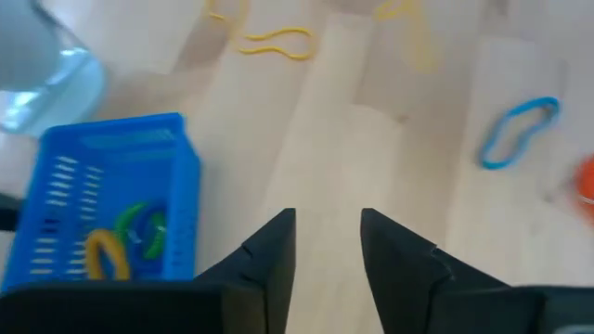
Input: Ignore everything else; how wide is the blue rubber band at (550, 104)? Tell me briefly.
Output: Around 0.026 metres across.
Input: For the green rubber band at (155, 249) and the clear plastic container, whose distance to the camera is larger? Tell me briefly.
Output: The clear plastic container.
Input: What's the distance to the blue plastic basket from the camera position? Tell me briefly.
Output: 0.251 metres from the camera.
